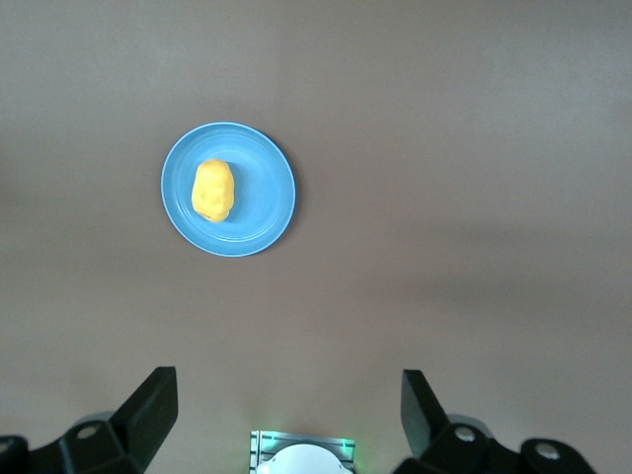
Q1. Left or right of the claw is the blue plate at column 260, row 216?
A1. left

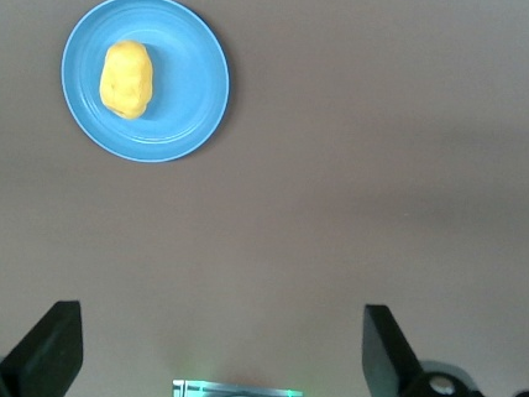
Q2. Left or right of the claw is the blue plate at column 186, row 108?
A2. left

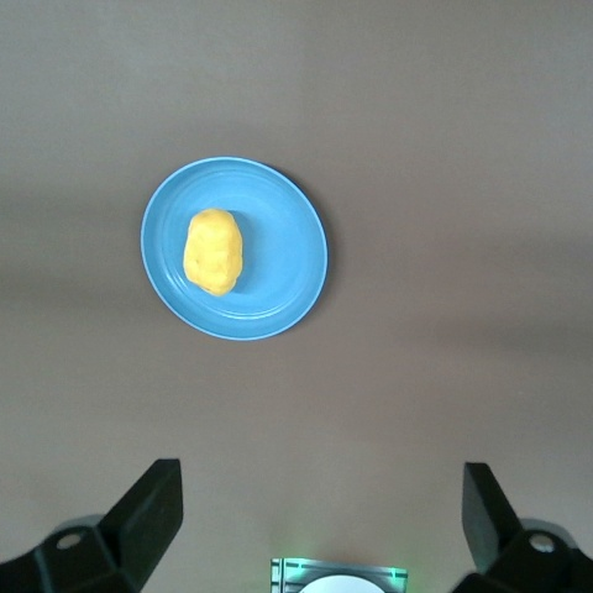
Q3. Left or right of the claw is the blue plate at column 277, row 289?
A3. left

